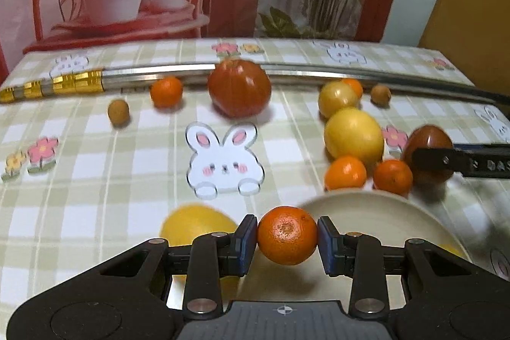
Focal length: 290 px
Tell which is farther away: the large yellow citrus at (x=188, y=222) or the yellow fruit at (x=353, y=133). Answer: The yellow fruit
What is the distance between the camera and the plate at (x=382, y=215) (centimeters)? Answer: Approx. 22.6 centimeters
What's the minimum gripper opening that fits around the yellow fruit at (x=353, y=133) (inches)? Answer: Approx. 2.3 inches
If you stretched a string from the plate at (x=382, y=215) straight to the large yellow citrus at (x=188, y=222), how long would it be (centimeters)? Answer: Approx. 15.6 centimeters
